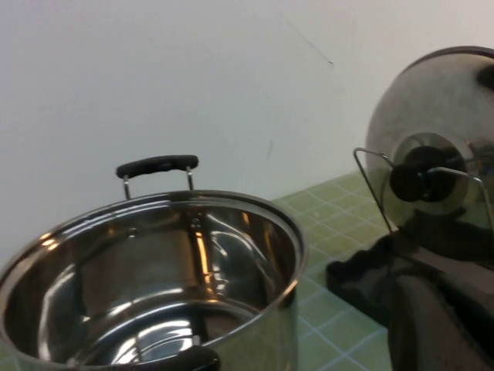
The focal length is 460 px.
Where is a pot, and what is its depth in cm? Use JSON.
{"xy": [177, 281], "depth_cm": 47.4}
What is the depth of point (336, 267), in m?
0.54
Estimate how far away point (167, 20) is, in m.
0.55
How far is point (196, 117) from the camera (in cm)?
61.1
